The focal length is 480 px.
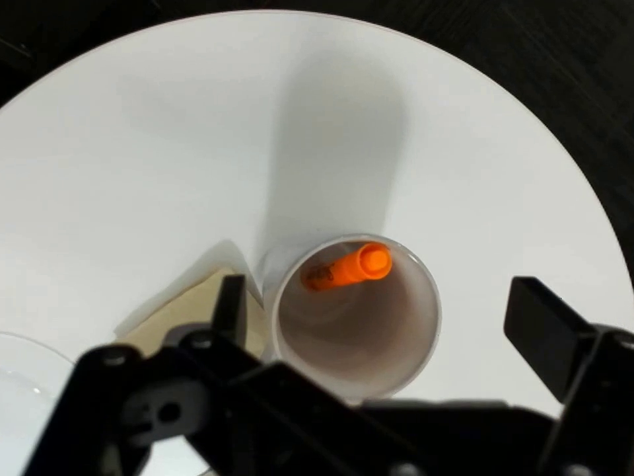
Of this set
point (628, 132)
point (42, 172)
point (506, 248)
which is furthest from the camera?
point (628, 132)

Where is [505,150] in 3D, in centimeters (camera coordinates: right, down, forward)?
(14.7, -6.9, 39.2)

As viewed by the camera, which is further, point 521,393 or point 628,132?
point 628,132

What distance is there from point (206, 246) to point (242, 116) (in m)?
0.098

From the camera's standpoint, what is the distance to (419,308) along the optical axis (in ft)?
0.891

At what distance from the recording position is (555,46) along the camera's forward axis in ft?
4.077

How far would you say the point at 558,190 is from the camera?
40.4 cm

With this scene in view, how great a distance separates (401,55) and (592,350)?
29.7 cm

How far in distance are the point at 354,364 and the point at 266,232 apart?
12.2cm

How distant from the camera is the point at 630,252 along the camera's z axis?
51.82 inches

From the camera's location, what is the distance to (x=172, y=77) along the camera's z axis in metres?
0.337

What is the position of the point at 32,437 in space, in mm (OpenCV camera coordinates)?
(-206, 145, 337)

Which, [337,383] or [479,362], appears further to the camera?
[479,362]

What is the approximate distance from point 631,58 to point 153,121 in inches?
53.67

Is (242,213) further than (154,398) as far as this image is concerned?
Yes

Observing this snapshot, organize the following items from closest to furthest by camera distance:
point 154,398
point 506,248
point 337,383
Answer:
point 154,398 → point 337,383 → point 506,248

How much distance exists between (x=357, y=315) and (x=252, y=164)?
0.432ft

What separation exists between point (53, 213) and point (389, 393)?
0.836 ft

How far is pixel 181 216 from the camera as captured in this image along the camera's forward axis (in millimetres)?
346

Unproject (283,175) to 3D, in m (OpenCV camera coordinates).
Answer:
(-0.025, -0.046, 0.358)

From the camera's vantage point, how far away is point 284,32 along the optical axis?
0.350m

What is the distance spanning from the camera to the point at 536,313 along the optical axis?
14.5cm

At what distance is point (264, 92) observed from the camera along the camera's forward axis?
35.0 centimetres
